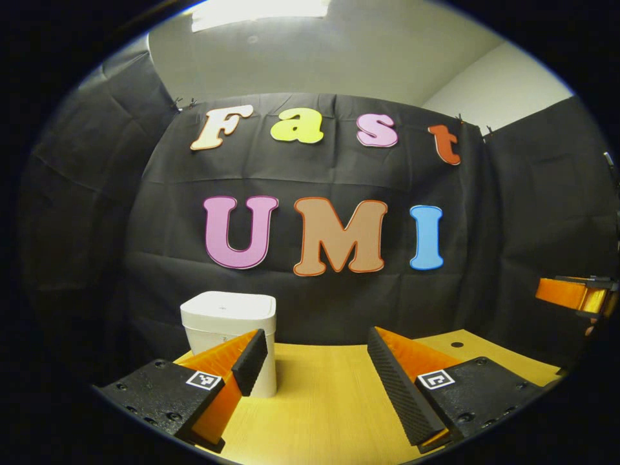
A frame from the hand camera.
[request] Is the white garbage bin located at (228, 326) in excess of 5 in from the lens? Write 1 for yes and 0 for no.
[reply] 1
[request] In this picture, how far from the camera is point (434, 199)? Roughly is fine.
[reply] 27 in
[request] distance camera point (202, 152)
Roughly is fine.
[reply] 30 in
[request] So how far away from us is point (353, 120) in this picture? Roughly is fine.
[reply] 30 in
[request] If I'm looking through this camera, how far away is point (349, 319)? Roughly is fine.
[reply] 27 in
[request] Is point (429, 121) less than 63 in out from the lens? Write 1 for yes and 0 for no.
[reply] 1
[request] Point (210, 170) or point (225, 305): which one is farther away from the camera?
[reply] Point (210, 170)
